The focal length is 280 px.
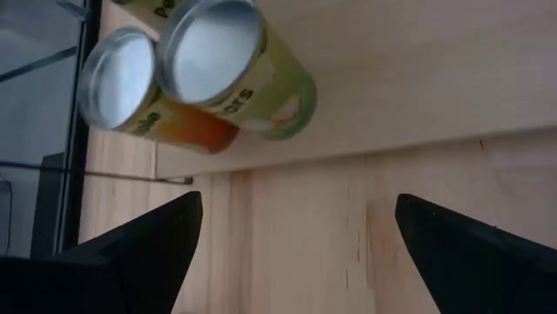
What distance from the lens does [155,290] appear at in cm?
7.3

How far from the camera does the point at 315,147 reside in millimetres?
219

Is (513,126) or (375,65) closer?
(513,126)

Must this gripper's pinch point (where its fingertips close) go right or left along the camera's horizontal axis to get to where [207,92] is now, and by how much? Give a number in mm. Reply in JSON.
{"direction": "left", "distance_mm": 48}

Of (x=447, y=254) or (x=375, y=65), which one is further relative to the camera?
(x=375, y=65)

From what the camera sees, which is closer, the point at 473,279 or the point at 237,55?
the point at 473,279

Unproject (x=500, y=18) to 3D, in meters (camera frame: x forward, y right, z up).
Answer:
(0.179, 0.141, 0.091)

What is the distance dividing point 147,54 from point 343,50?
14.1 cm

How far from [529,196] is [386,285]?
0.119 m

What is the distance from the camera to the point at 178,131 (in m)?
0.196

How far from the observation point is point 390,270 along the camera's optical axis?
0.730 ft

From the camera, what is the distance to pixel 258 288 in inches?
10.46

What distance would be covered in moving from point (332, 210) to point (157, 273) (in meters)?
0.192

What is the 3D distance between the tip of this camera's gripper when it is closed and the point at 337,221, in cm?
14.5

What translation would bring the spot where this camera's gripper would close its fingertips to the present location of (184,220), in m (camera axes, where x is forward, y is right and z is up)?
(-0.022, -0.040, 0.000)

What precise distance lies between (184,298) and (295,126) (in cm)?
22.2

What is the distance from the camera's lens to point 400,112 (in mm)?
197

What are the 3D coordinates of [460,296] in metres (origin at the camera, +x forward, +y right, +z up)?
(0.076, 0.049, -0.037)

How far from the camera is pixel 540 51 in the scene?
168 mm

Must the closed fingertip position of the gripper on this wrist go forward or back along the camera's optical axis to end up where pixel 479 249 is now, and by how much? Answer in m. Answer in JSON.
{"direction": "back", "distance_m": 0.040}

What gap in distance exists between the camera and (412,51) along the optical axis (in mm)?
199

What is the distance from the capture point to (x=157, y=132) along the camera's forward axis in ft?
0.612

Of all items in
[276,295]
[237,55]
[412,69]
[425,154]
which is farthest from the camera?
[276,295]

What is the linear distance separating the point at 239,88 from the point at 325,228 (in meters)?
0.154

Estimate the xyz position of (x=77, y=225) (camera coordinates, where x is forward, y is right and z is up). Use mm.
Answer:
(387, -282, -91)

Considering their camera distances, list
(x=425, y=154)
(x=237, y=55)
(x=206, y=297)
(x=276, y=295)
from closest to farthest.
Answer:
(x=237, y=55), (x=425, y=154), (x=276, y=295), (x=206, y=297)

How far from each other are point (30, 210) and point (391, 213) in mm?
522
